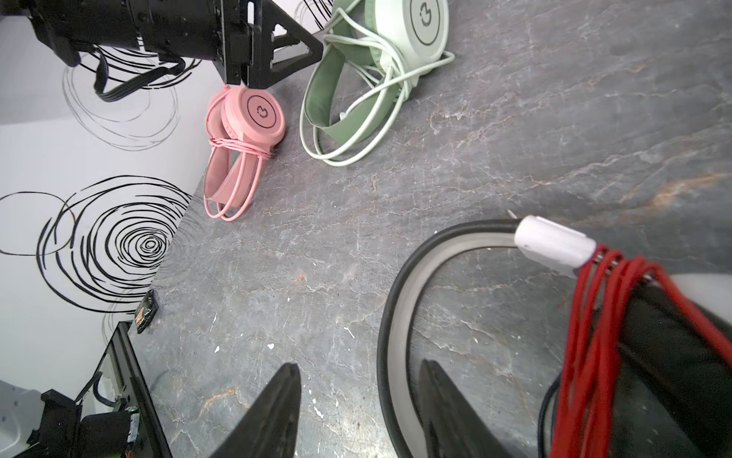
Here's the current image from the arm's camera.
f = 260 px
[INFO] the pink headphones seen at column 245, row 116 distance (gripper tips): 41 cm
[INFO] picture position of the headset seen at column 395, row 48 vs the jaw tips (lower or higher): higher
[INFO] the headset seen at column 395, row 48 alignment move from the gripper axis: right: 4 cm, up: 12 cm
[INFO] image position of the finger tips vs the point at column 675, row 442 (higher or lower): higher
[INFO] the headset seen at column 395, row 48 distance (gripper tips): 27 cm
